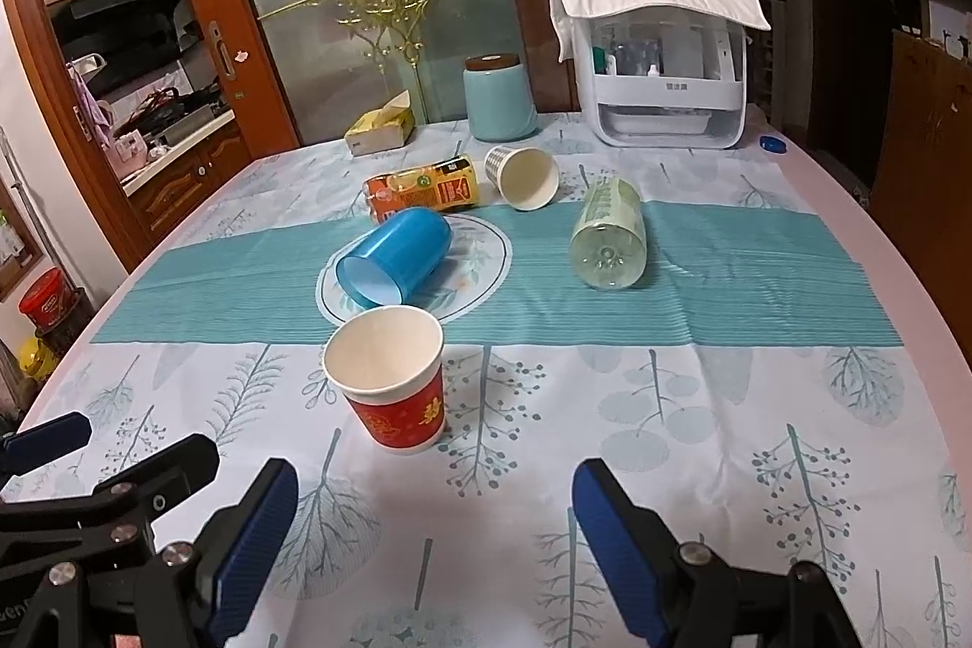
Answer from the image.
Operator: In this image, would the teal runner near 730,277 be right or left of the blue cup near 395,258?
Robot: right
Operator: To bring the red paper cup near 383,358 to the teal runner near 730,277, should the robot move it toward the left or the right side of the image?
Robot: right
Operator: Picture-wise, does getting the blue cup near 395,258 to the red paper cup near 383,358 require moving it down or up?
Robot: down
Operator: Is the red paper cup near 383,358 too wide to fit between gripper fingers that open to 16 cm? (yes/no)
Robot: no
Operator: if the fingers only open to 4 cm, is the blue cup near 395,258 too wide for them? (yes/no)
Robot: yes
